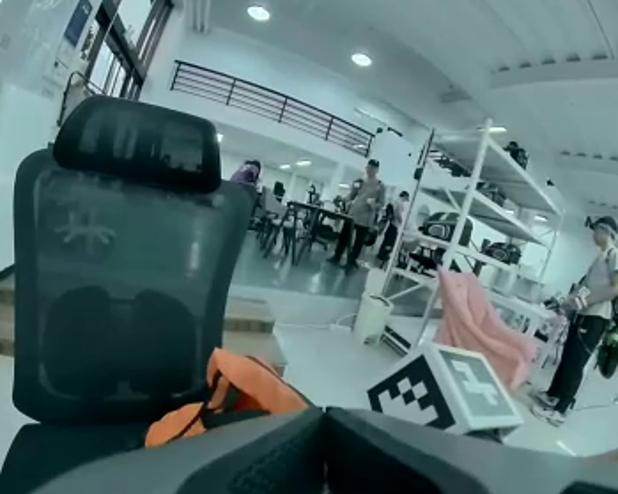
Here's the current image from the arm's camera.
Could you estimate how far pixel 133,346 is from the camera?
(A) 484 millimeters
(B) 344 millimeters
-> A
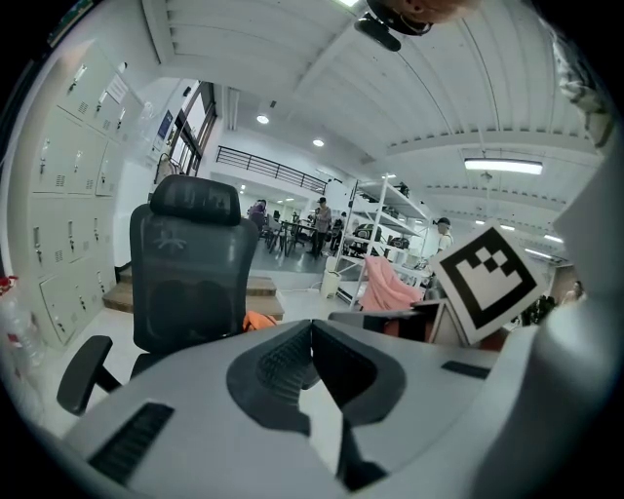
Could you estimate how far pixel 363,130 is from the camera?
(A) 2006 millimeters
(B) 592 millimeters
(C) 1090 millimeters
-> A
